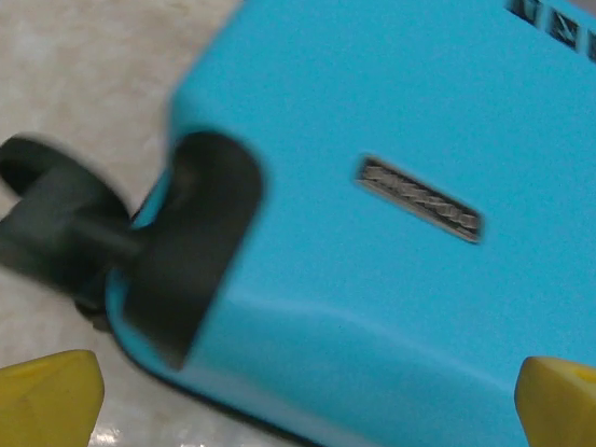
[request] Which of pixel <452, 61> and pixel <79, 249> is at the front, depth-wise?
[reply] pixel <79, 249>
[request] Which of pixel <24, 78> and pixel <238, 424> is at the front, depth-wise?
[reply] pixel <238, 424>
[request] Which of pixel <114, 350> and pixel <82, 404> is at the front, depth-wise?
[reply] pixel <82, 404>
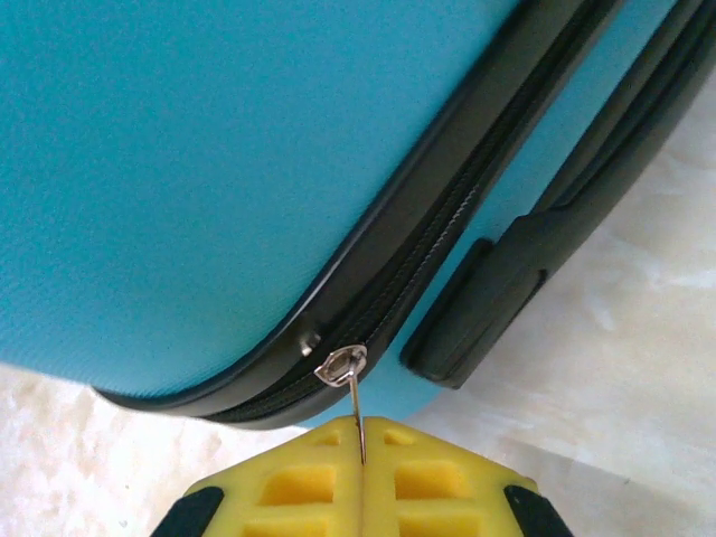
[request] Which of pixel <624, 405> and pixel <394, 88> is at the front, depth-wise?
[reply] pixel <394, 88>
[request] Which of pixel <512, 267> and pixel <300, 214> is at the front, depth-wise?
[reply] pixel <300, 214>
